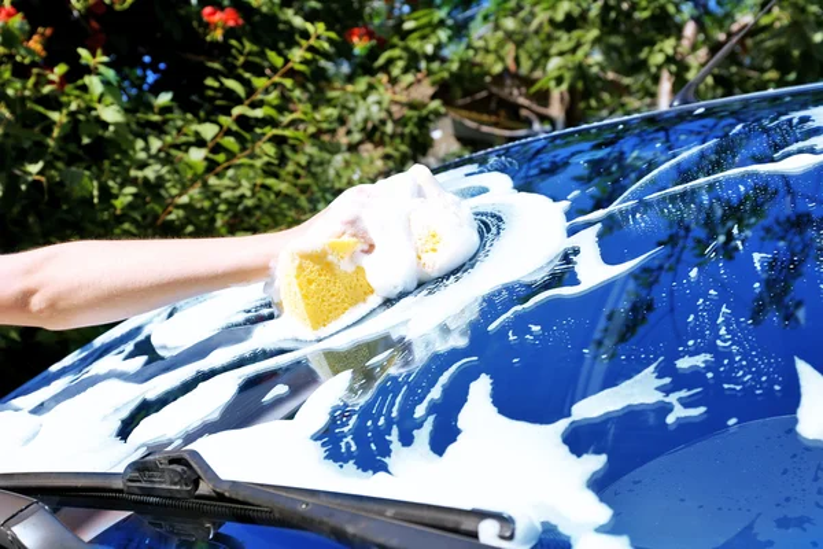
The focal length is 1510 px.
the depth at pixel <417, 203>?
1313mm
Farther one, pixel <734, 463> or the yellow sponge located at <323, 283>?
the yellow sponge located at <323, 283>
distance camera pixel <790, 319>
1052mm
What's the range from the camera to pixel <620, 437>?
1001mm
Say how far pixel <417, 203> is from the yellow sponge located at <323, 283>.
112mm
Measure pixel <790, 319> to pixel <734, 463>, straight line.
133mm
